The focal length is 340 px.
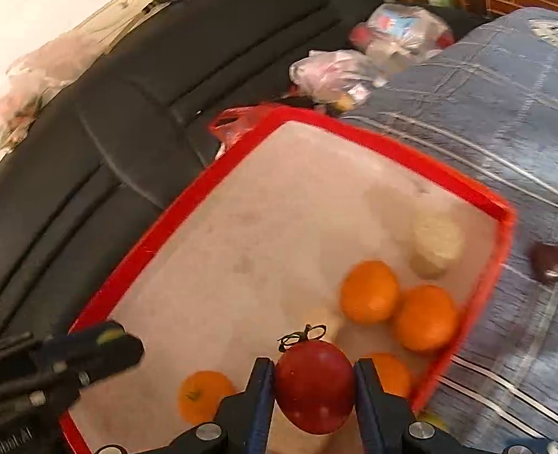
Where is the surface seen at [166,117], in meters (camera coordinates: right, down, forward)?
(-0.285, -0.284, 0.790)

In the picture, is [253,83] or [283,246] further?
[253,83]

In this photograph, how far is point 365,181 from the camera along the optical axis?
0.240 m

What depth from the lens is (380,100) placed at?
0.986ft

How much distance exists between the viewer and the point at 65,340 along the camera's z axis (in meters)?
0.154

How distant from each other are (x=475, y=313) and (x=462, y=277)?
40 millimetres

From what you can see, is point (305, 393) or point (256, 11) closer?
point (305, 393)

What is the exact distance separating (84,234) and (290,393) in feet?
2.768

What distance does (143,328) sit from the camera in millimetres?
222

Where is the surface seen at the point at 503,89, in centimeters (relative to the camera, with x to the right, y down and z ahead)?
(22.1, -15.2, 26.7)

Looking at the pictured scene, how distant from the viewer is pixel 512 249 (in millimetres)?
180

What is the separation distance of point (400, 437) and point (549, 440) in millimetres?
132

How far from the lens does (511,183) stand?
0.208m

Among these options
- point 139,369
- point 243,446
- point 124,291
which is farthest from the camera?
point 124,291

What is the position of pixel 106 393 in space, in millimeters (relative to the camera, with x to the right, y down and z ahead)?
(-131, 115, 201)

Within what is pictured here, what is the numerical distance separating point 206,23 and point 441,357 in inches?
36.92

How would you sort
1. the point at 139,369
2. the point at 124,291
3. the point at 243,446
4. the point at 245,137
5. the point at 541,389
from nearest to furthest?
the point at 243,446
the point at 541,389
the point at 139,369
the point at 124,291
the point at 245,137

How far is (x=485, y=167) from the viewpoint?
218 mm

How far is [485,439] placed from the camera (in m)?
0.123

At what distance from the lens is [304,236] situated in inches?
8.94

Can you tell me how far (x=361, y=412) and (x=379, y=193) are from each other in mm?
171

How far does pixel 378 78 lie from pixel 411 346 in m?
0.689

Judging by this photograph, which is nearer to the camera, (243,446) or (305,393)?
(243,446)
